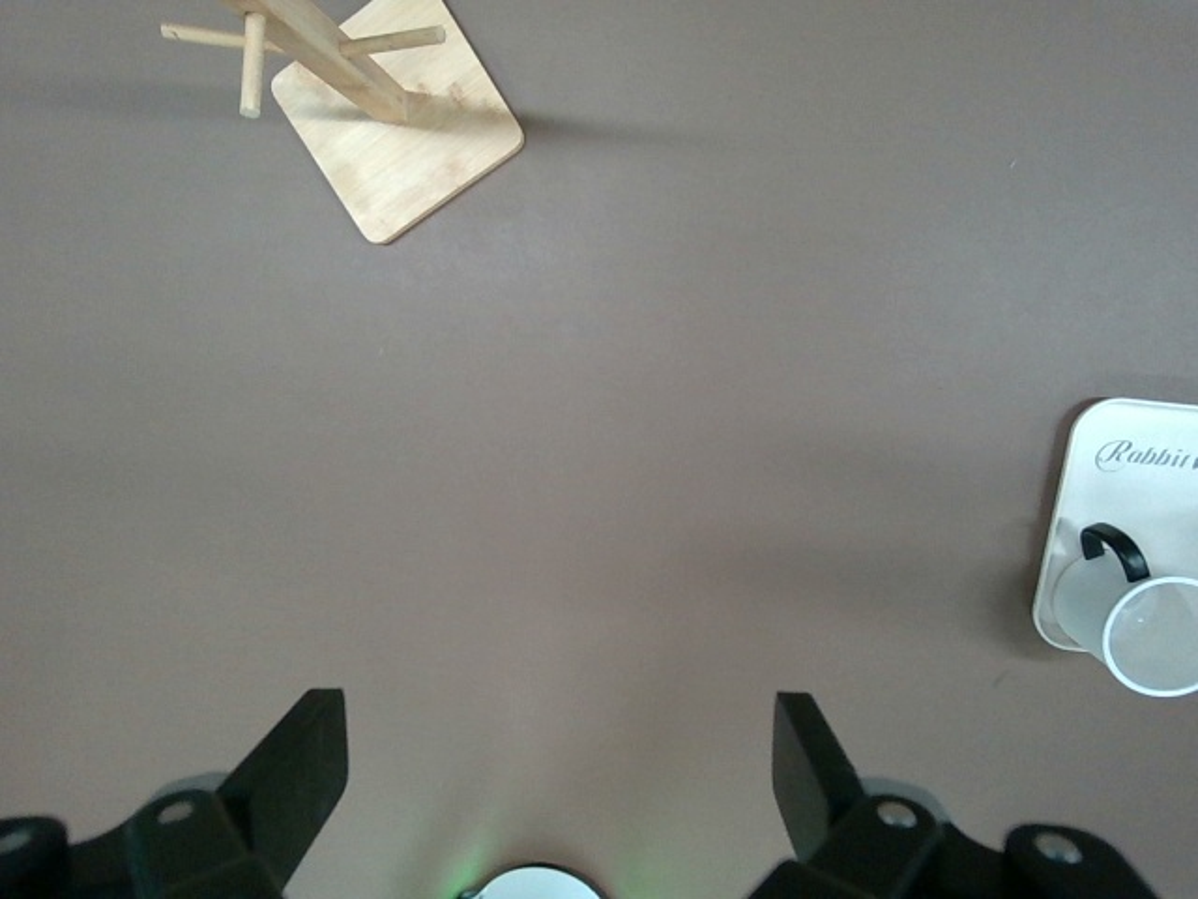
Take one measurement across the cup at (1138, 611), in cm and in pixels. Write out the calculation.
True size ≈ 7.6 cm
Edges: (1104, 664), (1160, 578)
Size in pixels = √((1160 − 1104)² + (664 − 578)²) = 103 px
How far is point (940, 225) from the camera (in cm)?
58.8
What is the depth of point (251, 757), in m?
0.121
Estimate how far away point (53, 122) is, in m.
0.628
